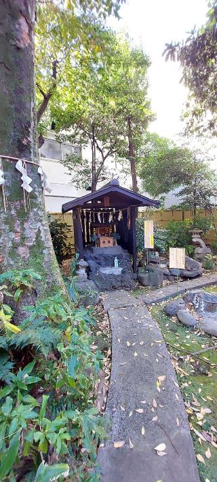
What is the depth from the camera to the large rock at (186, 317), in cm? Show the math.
Opposite edges: (178, 310), (195, 326)
Real size across the view ≈ 41.1 cm
Size in pixels = √((195 − 178)² + (326 − 310)²) = 23 px
Focal length ≈ 210 px
Depth = focal length × real size ÷ size in pixels = 210 × 41.1 ÷ 23 = 375.3 cm
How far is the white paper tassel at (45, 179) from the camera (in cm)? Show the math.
Opposite edges: (39, 166), (49, 193)
Real size across the view ≈ 32.5 cm
Size in pixels = √((49 − 39)² + (193 − 166)²) = 29 px
Depth = focal length × real size ÷ size in pixels = 210 × 32.5 ÷ 29 = 235.3 cm
